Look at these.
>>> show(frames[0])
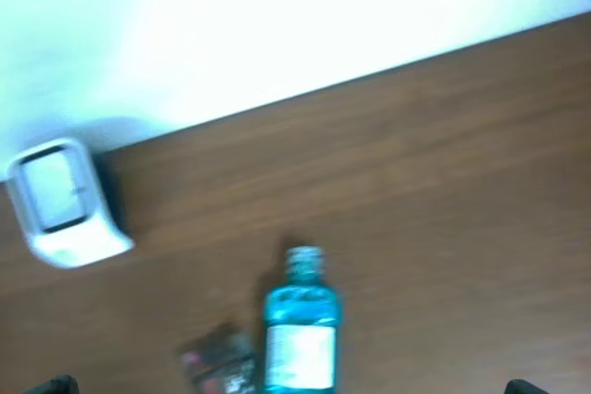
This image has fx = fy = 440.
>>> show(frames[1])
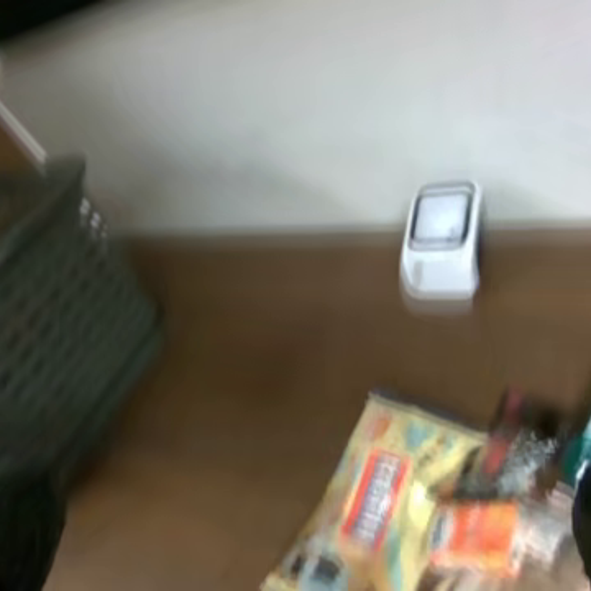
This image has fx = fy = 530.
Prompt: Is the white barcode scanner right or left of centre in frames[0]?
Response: Left

